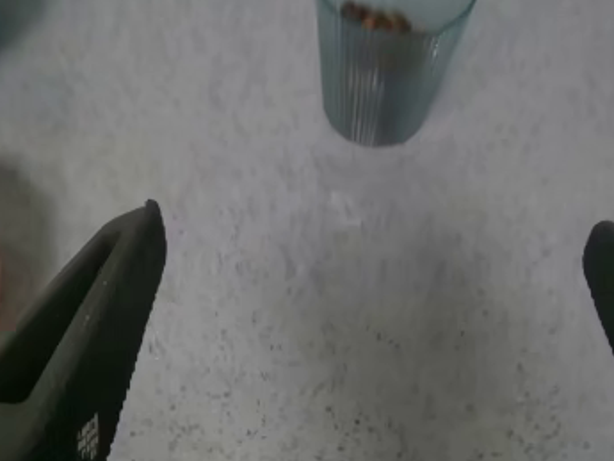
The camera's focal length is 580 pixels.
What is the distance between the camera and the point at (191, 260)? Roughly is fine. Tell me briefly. 35 cm from the camera.
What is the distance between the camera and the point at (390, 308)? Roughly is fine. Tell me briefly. 33 cm from the camera.
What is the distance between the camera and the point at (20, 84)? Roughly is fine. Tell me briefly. 40 cm from the camera.
